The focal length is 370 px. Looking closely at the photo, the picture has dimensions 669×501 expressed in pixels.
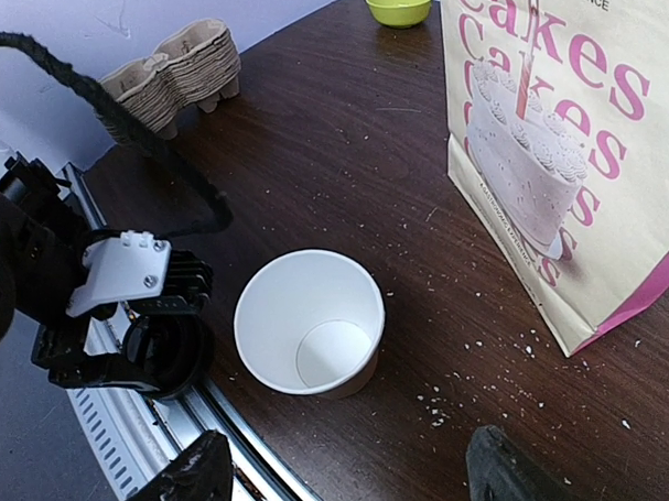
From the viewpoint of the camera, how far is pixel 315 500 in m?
0.23

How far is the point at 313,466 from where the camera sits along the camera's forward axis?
0.790ft

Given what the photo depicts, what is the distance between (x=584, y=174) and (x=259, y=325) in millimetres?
208

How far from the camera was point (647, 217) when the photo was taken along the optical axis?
118 millimetres

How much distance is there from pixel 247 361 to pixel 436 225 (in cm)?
21.0

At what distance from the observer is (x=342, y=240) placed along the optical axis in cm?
34.1

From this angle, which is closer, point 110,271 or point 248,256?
point 110,271

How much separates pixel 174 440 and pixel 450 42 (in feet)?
1.23

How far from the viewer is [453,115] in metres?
0.28

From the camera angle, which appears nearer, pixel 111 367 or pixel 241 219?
pixel 111 367

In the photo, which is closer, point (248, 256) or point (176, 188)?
point (248, 256)

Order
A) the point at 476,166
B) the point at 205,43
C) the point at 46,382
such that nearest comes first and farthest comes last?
the point at 476,166, the point at 46,382, the point at 205,43

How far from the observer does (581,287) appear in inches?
7.27

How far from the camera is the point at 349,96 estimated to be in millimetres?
462

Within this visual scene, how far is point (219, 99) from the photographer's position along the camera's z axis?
52.2cm

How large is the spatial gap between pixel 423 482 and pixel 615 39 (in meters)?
0.27

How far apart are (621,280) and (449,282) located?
0.16m

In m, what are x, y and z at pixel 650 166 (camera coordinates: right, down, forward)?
(0.122, -0.033, 0.106)

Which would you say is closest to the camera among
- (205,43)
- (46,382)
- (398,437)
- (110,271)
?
(110,271)

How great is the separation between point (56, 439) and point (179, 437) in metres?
0.16

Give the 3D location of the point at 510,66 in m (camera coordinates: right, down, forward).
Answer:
(0.091, -0.096, 0.163)

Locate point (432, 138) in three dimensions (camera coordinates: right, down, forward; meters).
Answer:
(0.108, -0.124, 0.391)

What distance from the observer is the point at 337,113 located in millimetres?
445
